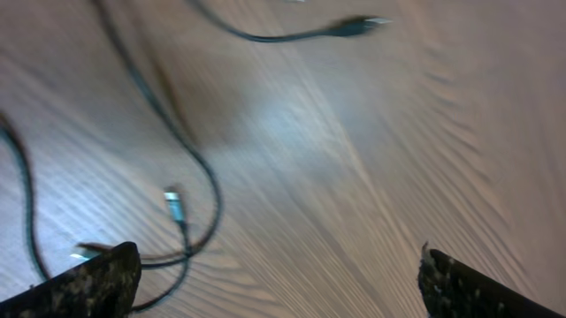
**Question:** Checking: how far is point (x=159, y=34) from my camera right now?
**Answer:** 21.6 cm

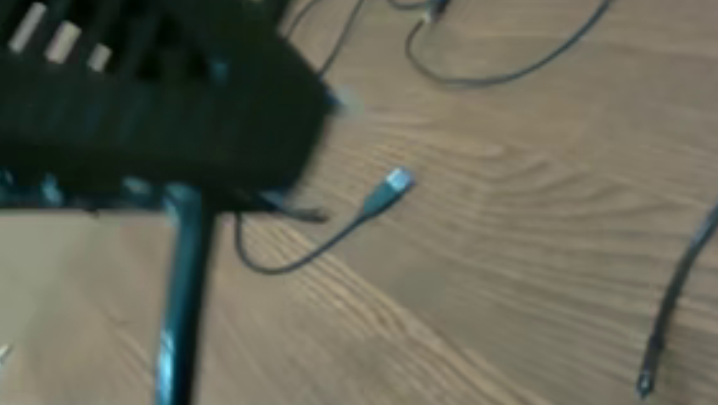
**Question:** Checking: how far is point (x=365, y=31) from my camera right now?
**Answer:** 77.5 cm

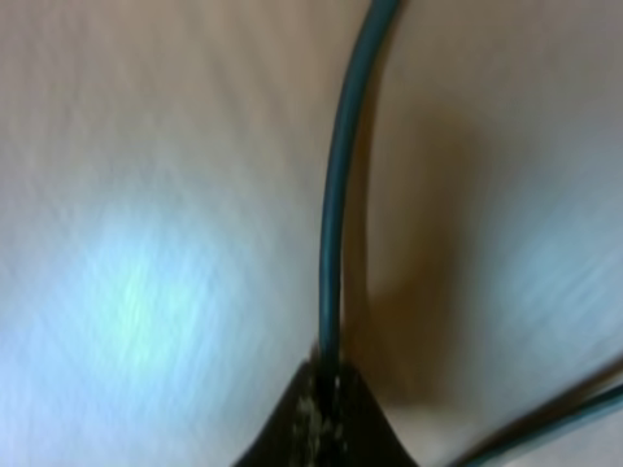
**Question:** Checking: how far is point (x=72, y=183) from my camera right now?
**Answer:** 9.6 cm

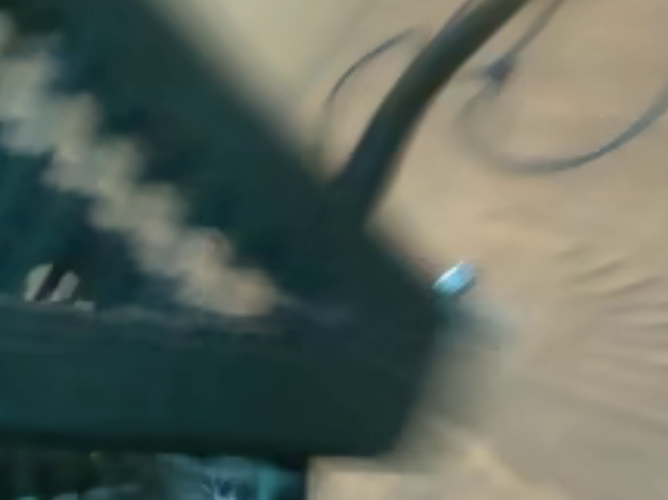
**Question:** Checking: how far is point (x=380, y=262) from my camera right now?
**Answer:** 8.5 cm

